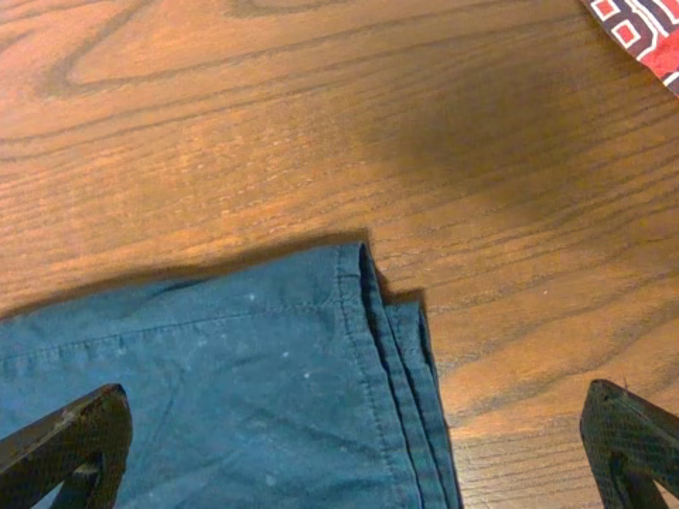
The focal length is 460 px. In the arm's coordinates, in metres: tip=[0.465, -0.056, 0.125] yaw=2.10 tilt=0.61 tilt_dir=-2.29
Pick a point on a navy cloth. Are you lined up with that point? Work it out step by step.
Navy cloth: at (273, 369)
Where the gripper would land if lowered straight down: (412, 365)
Error right in the picture ≈ -0.072 m
Error up in the picture ≈ -0.005 m
Picture right, in the arm's axes = (cos(yaw), sin(yaw)) = (cos(2.10), sin(2.10)) = (-0.505, 0.863)
Picture up, in the arm's axes = (-sin(yaw), cos(yaw)) = (-0.863, -0.505)
Move = error right * picture right + error up * picture up = -0.072 * (-0.505, 0.863) + (-0.005) * (-0.863, -0.505) = (0.041, -0.060) m
Target = tip + move = (0.465, -0.056) + (0.041, -0.060) = (0.506, -0.116) m
Distance to move = sqrt(0.041^2 + (-0.060)^2) = 0.073 m
Lined up (within 0.02 m)? 0.073 >= 0.02, so no
